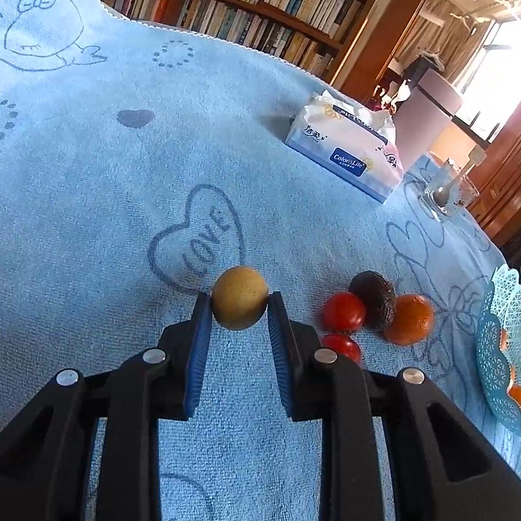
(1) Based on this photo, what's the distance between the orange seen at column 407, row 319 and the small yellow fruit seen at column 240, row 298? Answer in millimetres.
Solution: 120 millimetres
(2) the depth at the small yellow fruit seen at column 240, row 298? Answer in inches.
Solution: 4.4 inches
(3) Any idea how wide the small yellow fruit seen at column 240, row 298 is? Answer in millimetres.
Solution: 23 millimetres
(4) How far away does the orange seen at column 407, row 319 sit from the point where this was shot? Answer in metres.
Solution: 0.156 metres
